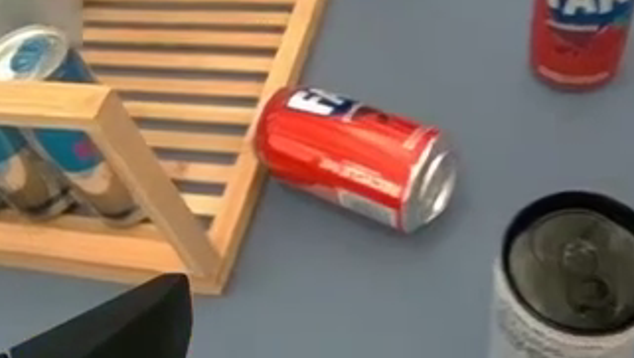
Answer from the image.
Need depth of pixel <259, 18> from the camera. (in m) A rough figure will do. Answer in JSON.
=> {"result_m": 0.56}
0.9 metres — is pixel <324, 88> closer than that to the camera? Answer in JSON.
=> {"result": true}
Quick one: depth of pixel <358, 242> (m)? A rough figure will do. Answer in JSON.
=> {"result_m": 0.41}
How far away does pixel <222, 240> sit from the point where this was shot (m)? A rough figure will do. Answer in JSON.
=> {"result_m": 0.41}
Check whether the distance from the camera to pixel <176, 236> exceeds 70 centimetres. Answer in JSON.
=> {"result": false}
